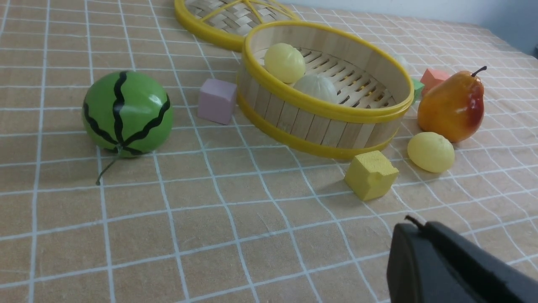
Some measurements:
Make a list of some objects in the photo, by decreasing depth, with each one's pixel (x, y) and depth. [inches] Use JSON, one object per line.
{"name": "red cube", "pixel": [431, 78], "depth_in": 23.3}
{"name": "round wooden basket", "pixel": [225, 24], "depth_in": 23.0}
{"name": "green block", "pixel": [418, 86], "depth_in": 22.0}
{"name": "round wooden basket", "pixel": [375, 92], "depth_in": 20.4}
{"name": "red pear", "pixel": [453, 109], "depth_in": 18.7}
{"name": "pale yellow ball", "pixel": [285, 62], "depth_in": 18.1}
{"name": "pale yellow ball", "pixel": [431, 152], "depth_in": 17.4}
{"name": "purple cube", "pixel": [217, 99], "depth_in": 16.2}
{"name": "yellow cube", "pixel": [370, 175], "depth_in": 14.8}
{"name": "green watermelon", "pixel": [126, 114], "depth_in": 12.4}

